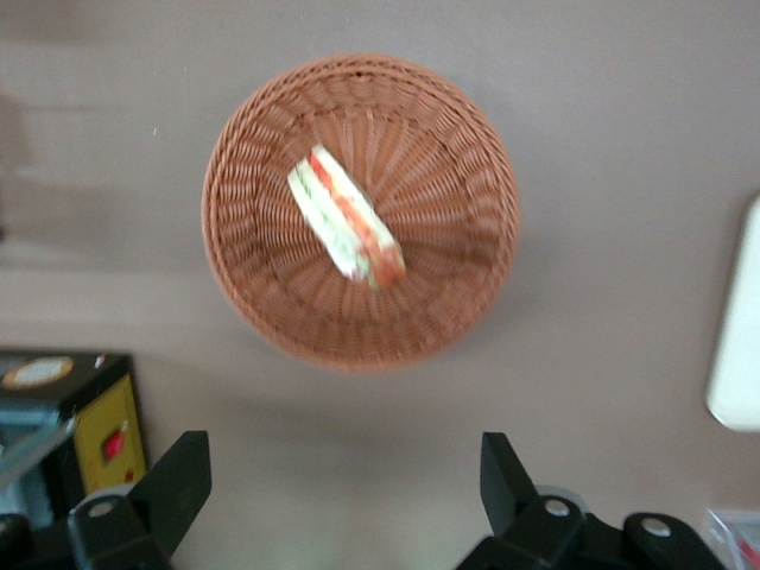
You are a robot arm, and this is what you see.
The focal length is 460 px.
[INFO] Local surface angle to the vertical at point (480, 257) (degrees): 35
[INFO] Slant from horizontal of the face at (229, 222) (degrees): 63
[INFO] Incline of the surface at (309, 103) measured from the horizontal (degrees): 57
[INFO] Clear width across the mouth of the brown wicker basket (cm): 27.3
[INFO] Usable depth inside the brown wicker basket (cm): 4.4
